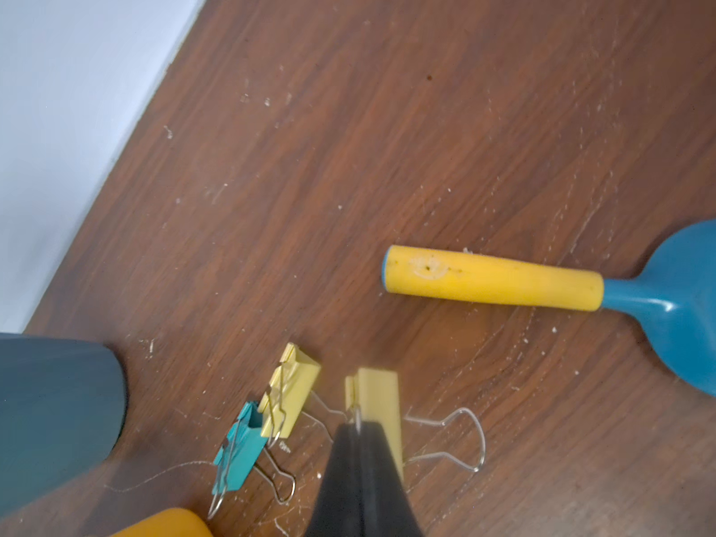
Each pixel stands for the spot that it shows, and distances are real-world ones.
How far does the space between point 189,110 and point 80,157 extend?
15.4cm

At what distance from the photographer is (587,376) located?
146 millimetres

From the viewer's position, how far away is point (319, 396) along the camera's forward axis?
19.6 cm

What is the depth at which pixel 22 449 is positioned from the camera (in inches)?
7.63

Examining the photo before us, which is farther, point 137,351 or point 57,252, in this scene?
point 57,252

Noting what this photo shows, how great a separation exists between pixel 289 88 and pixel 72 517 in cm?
42.0

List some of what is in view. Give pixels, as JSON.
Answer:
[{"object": "yellow binder clip", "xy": [377, 399]}]

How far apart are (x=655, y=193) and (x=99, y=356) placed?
0.40 meters

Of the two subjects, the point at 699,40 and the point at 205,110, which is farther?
the point at 205,110

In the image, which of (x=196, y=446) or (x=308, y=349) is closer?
(x=308, y=349)

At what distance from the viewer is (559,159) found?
0.17 m

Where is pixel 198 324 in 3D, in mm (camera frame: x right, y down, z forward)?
(-135, 45, 249)

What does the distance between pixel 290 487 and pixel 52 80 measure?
1.313 feet

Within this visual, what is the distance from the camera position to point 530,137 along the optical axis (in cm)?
17.5

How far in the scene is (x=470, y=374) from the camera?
16.5cm

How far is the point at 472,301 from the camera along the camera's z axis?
15.7cm

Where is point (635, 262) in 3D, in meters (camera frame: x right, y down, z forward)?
(0.130, -0.002, 0.147)

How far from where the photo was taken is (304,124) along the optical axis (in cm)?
24.1
